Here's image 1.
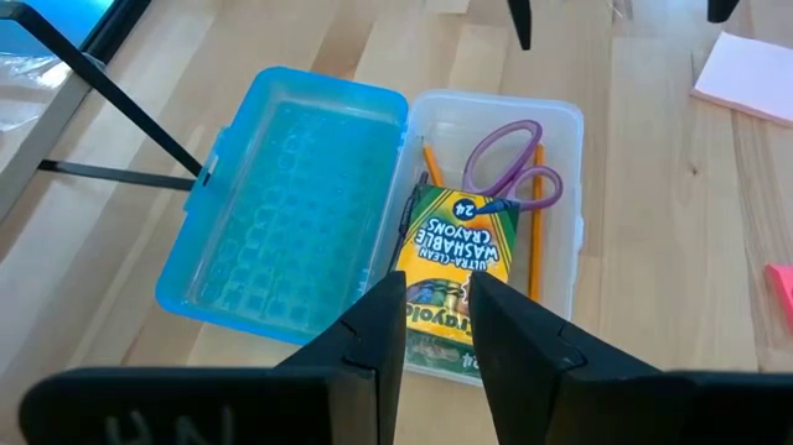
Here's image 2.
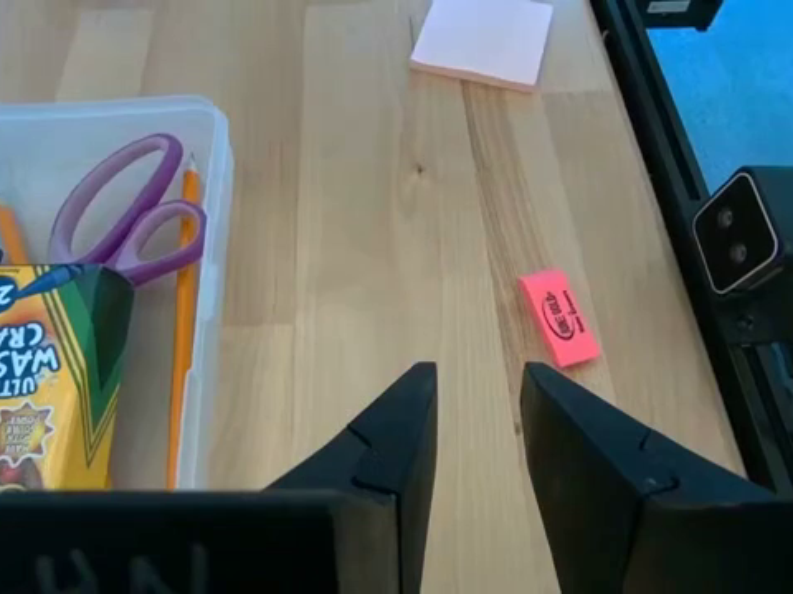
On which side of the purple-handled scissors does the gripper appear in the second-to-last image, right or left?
left
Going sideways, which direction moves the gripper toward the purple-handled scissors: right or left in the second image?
left
